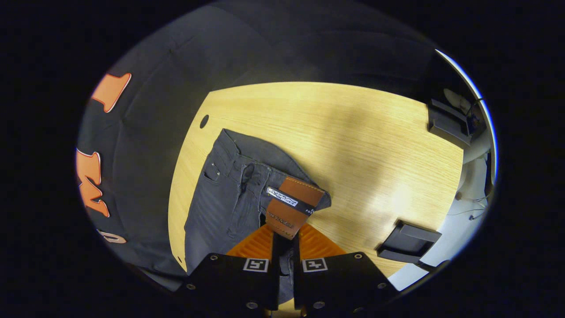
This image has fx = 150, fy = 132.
Q1. Is distance camera to the spot at (324,241) smaller than 4 centimetres? Write 1 for yes and 0 for no.
A1. 0

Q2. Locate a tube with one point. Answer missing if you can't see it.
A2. missing

Q3. Identify the one closer to the camera: the spot at (197,191) or the spot at (331,184).
A3. the spot at (331,184)

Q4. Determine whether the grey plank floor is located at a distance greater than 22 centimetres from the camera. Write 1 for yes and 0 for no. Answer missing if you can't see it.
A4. missing

Q5. Give the pixel coordinates of the waist. Answer missing if you can't see it.
A5. (291,205)

Q6. I'd like to know which is nearer the camera: the spot at (236,99) or the jeans. Answer missing if you can't see it.
A6. the jeans

